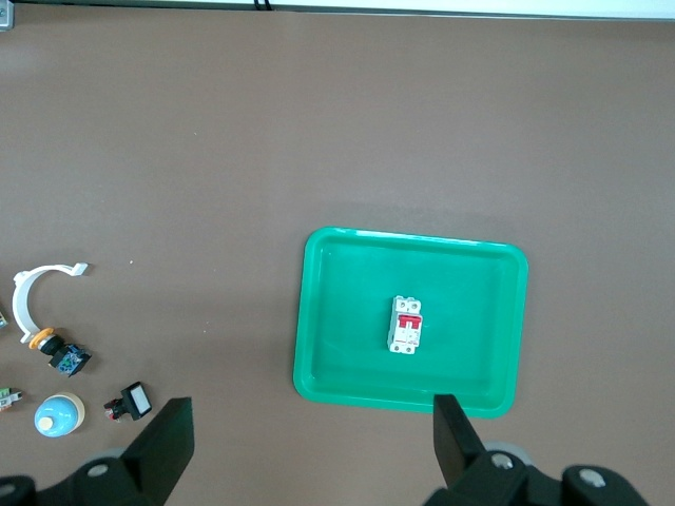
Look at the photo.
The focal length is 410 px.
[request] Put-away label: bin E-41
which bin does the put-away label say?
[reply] Bin E-41
[request] Please estimate how far point 54,456 lies from point 541,123. (Unit: cm)
[reply] Just about 92.6cm.
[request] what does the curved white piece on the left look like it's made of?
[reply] It looks like plastic.
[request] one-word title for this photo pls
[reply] Workbench
[request] Report the depth value at the green tray located at 327,381. (Unit: cm)
[reply] Its depth is about 63.1cm.
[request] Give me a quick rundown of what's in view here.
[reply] A green tray sits on a plain grey-brown surface with a white and red breaker-like part inside it. Off to the left there's a loose group of small items, including a curved white piece, a round blue item and a small black component. Dark gripper fingers show along the bottom edge.
[request] Depth to point 66,51, please. (Unit: cm)
[reply] Point 66,51 sits about 63.0cm away.
[request] Find the distance between the breaker located at 404,323 and the green tray located at 327,381. (Unit: cm)
[reply] Roughly 16.1cm.
